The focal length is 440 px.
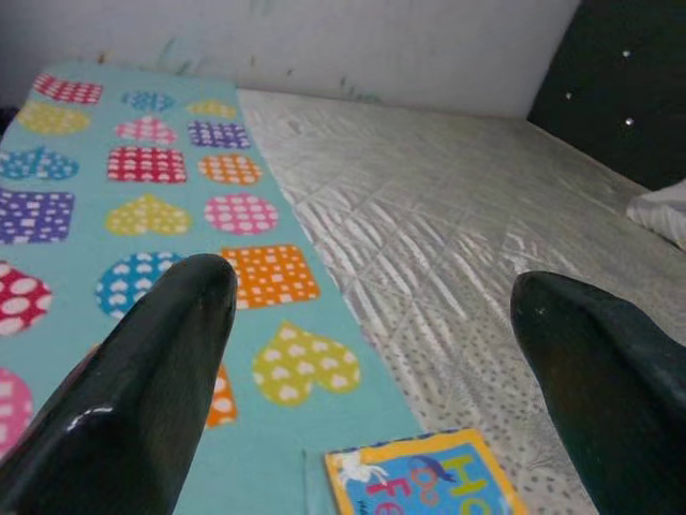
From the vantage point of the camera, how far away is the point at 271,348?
20.71 inches

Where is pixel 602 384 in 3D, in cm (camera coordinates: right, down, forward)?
(4.1, 2.1, 7.0)

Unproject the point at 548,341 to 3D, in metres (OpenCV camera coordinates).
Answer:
(0.040, 0.017, 0.087)

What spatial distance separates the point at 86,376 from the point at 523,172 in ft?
4.483

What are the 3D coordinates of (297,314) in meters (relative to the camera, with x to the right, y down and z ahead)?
(-0.069, 0.079, 0.583)

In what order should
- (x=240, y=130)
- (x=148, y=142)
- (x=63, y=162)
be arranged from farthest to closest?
(x=240, y=130), (x=148, y=142), (x=63, y=162)

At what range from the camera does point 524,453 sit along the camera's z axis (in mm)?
483

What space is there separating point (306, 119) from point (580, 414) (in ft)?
4.035

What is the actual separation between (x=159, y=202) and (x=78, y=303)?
256 mm

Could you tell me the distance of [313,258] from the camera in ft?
2.291

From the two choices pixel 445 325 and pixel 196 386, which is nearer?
pixel 196 386

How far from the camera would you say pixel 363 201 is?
0.895m

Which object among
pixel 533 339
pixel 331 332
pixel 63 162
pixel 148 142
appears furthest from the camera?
pixel 148 142

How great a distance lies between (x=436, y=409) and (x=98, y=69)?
3.897 ft

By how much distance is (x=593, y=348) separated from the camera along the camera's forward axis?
0.239ft

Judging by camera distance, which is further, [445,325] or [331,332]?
[445,325]

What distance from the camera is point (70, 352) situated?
1.509 feet

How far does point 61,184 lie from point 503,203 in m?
0.910

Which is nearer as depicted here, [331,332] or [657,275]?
[331,332]

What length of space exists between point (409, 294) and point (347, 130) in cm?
70.1

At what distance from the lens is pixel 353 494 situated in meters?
0.389

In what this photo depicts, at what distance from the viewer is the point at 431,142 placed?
1.315m

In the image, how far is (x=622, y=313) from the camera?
7.4 centimetres
